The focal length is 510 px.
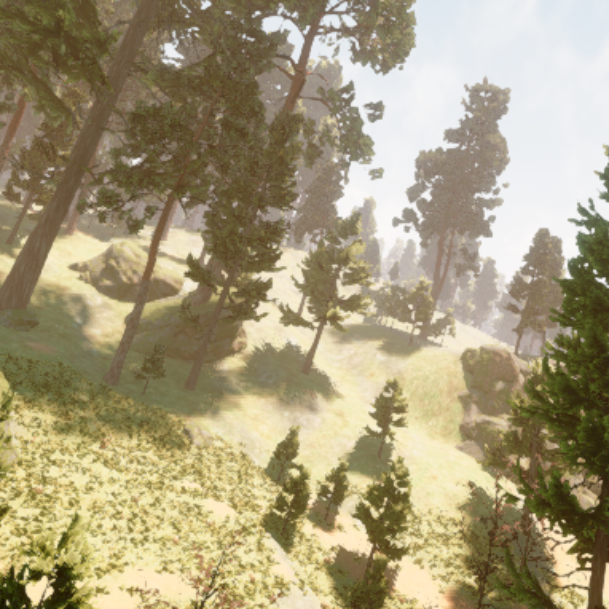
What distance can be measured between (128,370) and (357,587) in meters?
25.2

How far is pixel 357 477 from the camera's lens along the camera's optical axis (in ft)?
128

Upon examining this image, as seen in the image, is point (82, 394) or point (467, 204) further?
point (467, 204)

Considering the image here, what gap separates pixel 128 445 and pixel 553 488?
23442mm

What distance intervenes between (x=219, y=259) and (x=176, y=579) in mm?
24641

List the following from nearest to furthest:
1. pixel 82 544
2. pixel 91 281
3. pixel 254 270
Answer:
pixel 82 544 → pixel 254 270 → pixel 91 281

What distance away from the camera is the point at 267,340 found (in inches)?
2230

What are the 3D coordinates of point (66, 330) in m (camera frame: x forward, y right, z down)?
(43.49, -18.04, 1.56)

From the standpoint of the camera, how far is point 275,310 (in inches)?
2563

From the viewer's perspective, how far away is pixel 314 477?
38.8 metres

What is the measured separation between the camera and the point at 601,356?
18.0 metres

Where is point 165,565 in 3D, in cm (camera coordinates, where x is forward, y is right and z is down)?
(2425, -549, 1053)

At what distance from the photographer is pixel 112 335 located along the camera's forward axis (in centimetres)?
4764

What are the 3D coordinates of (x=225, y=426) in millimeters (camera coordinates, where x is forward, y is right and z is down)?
(39892, -5301, 8419)

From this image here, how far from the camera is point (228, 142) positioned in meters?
39.4

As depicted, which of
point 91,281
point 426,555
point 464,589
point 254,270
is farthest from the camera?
point 91,281

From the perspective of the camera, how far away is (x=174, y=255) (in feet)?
244

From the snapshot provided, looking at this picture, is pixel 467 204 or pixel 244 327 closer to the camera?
pixel 244 327

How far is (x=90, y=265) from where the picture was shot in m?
53.9

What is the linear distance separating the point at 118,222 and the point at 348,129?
3375 cm

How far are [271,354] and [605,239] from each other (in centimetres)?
3834

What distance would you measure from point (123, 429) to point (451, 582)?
2103cm

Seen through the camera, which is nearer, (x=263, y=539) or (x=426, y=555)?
(x=263, y=539)
